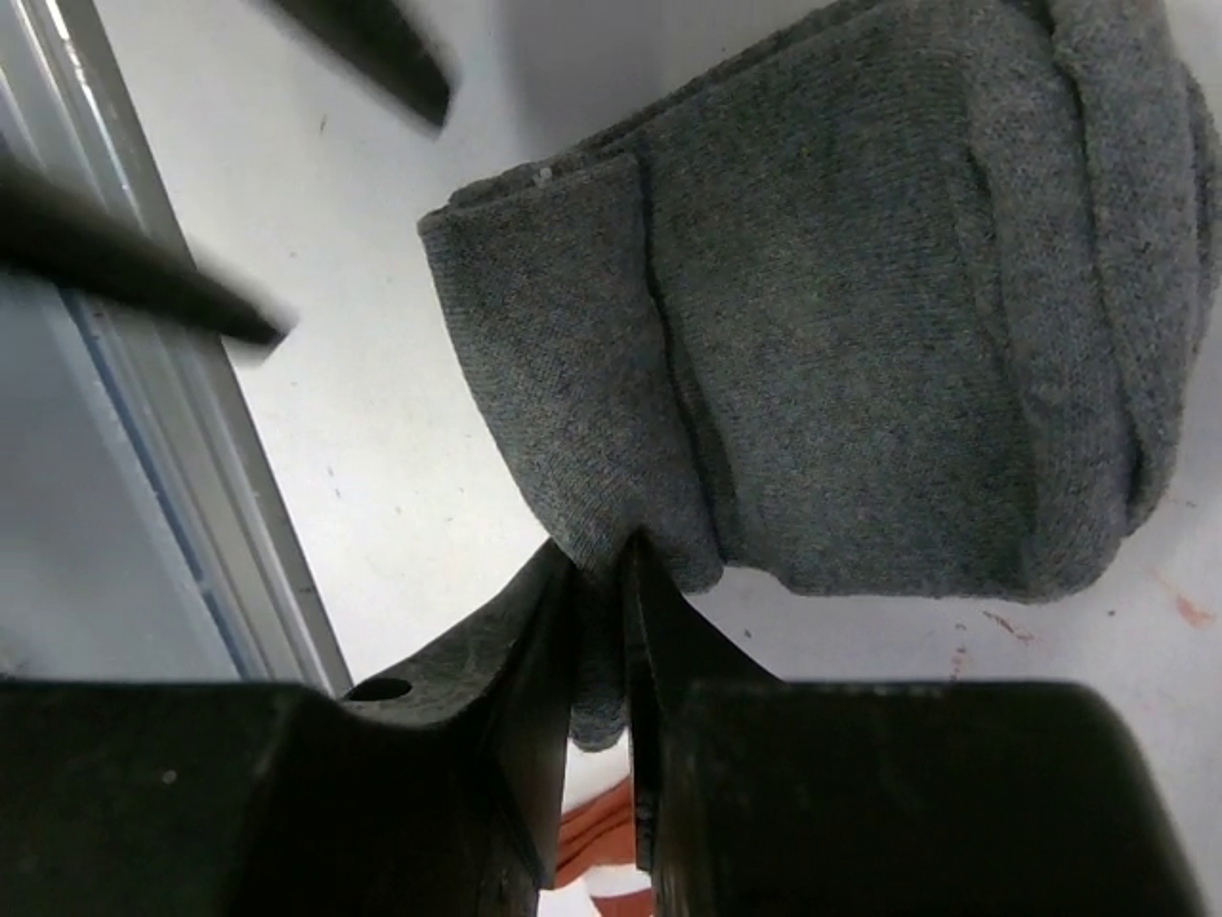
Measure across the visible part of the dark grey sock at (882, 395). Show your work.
Real size: about 9.4 cm
Opposite edges: (768, 40), (947, 594)
Size in the image = sqrt((947 - 768)^2 + (594 - 40)^2) = 582 px
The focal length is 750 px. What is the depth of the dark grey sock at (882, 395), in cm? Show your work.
Distance from the camera = focal length * real size / size in the image = 750 * 9.4 / 582 = 12.1 cm
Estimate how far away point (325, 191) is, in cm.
18.0
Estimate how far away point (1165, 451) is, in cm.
9.7
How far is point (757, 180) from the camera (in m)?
0.120
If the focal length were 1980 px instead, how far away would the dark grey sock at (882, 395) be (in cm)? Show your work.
Distance from the camera = focal length * real size / size in the image = 1980 * 9.4 / 582 = 32.0 cm
